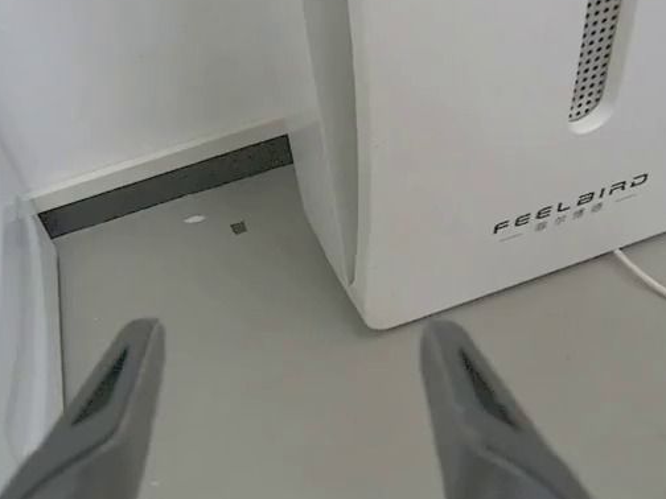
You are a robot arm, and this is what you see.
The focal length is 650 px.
Which has more distance from the camera: pixel <485, 221> or the white FEELBIRD appliance near <534, 42>? pixel <485, 221>
Please determine how far apart the white FEELBIRD appliance near <534, 42> and pixel <173, 126> are. Use centimetres. No need to be exact. Leave out the unit. 47
Range to pixel <139, 124>? Use centimetres. No need to be exact. Leave out the unit. 77
